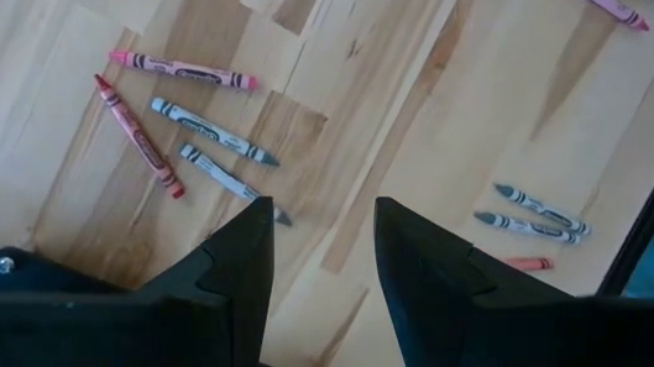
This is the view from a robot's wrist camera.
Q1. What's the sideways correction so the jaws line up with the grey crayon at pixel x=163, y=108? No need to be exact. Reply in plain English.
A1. The side-to-side move that centers the gripper on the grey crayon at pixel x=163, y=108 is 91 mm left.

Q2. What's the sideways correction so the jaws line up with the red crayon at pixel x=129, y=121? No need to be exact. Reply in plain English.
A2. The side-to-side move that centers the gripper on the red crayon at pixel x=129, y=121 is 113 mm left.

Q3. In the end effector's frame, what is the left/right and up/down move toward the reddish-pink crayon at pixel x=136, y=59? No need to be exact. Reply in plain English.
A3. The sideways and vertical offset from the gripper's axis to the reddish-pink crayon at pixel x=136, y=59 is 107 mm left and 22 mm up.

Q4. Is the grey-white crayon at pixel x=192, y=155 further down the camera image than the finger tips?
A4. No.

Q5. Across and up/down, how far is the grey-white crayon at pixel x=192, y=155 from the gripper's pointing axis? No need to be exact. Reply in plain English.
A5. In gripper coordinates, pointing the fingers straight at the grey-white crayon at pixel x=192, y=155 calls for a shift of 75 mm left and 38 mm down.

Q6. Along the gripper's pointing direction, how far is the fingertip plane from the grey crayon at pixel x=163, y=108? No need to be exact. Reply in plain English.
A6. Along the tool axis, the grey crayon at pixel x=163, y=108 sits beyond the tool tip by 149 mm.

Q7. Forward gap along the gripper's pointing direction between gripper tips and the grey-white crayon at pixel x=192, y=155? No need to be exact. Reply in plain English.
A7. Measured along the approach axis, the fingertips are short of the grey-white crayon at pixel x=192, y=155 by 147 mm.

